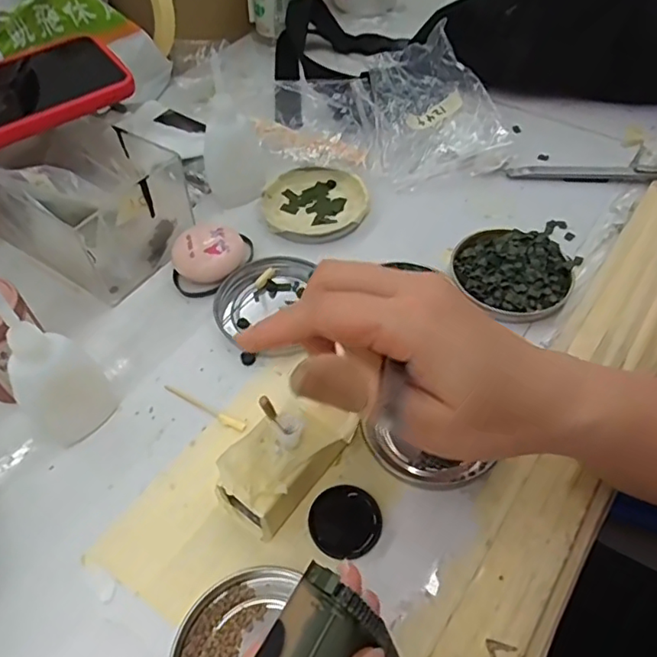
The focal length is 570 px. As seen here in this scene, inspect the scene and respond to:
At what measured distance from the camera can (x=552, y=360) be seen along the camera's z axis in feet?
0.849

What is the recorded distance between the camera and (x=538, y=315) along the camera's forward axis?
0.364 metres

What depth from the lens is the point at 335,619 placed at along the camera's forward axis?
0.164 m

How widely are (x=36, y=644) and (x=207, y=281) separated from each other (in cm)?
22.3

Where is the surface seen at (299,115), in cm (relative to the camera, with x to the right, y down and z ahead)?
(-2.5, -18.1, 48.8)

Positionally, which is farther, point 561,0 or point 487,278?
point 561,0

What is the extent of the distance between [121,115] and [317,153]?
0.637ft

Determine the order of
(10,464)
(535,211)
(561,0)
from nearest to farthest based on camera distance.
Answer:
(10,464), (535,211), (561,0)

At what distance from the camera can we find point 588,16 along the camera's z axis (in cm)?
55.1

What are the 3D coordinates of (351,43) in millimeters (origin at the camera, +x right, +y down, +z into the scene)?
(24, -295, 596)

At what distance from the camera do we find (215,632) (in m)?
0.261

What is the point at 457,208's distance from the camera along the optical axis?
0.444 meters

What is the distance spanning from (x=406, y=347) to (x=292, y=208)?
0.826 ft

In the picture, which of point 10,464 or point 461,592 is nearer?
point 461,592

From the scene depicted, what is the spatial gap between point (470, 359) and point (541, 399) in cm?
3.6

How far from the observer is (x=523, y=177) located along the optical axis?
45.9cm

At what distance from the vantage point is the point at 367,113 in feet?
1.568

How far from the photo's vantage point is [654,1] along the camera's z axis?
0.486 metres

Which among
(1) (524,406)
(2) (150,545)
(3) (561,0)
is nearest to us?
(1) (524,406)

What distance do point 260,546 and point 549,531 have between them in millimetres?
145

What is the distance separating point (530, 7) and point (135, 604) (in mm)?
628

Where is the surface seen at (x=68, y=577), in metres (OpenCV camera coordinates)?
(-0.127, 0.122, 0.281)

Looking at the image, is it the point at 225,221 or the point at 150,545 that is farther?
the point at 225,221
